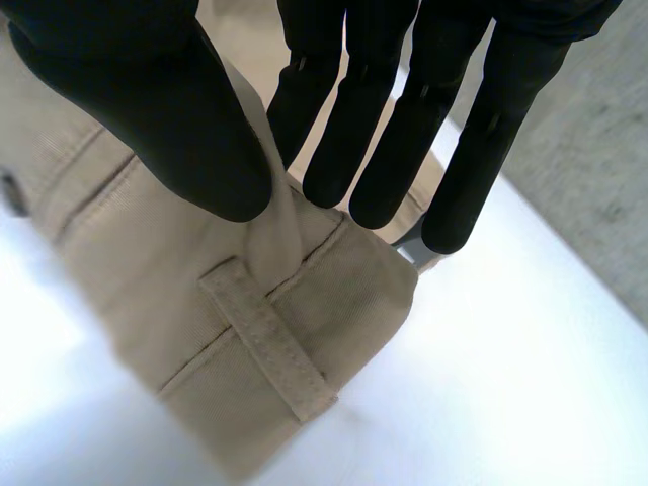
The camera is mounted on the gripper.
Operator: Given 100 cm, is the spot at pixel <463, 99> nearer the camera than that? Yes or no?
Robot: Yes
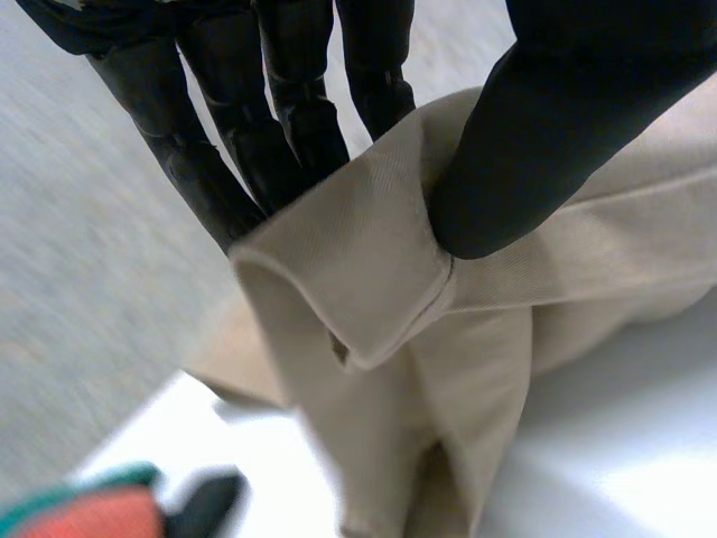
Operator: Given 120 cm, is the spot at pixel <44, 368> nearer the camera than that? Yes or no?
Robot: Yes
